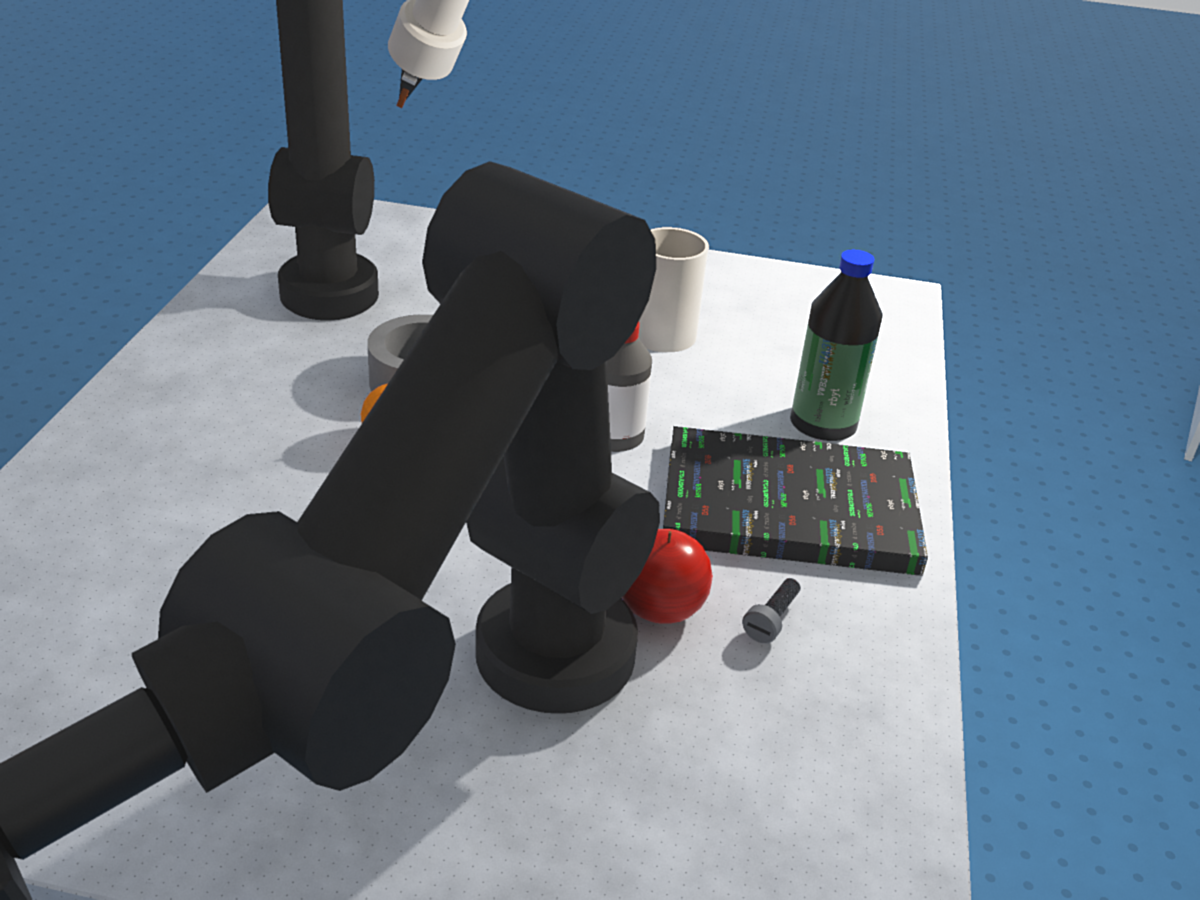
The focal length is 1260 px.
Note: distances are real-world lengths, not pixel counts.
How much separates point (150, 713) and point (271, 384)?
0.741 m

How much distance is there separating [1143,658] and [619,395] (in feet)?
4.068

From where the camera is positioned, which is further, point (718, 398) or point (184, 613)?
point (718, 398)

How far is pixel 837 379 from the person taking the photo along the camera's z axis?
1.196 metres

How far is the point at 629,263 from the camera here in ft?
2.368

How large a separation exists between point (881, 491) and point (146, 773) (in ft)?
2.476

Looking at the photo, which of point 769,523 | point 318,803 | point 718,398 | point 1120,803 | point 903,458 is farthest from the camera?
point 1120,803

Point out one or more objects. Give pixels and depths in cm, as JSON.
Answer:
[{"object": "bottle", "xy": [838, 352], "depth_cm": 117.9}, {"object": "bolt", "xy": [770, 613], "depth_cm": 98.6}]

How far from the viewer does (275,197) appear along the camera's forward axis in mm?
1292

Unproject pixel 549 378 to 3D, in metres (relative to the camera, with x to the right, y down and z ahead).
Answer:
(-0.030, -0.043, 0.755)

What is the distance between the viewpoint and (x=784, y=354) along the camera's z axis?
4.483 feet

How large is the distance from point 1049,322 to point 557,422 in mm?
2354

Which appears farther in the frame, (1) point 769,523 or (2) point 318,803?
(1) point 769,523

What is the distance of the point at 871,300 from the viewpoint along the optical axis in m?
1.168

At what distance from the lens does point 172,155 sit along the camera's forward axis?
129.54 inches

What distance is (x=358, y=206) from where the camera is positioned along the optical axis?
51.49 inches

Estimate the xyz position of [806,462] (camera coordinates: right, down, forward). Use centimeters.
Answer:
(19.2, 1.2, 116.9)

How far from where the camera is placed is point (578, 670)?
0.915 m
